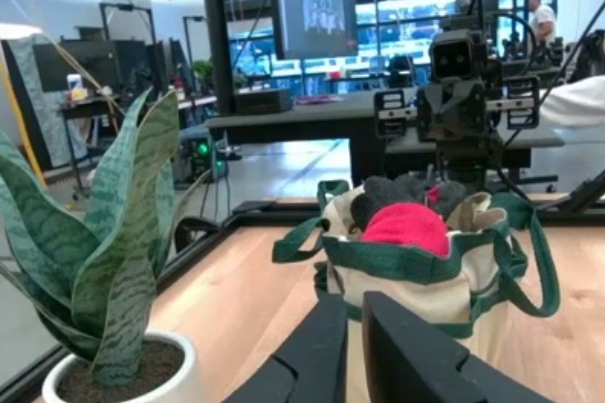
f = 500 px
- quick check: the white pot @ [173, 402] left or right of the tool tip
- left
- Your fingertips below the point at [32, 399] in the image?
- no
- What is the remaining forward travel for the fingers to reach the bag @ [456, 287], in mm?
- 154 millimetres
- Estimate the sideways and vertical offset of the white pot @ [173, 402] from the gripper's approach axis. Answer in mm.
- left: 88 millimetres, then down: 146 millimetres
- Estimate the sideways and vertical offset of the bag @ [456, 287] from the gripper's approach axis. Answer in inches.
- right: 3.0 inches, then down: 2.9 inches
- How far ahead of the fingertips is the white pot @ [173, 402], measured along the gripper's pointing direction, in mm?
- 144 millimetres
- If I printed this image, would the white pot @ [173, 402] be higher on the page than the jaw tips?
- no
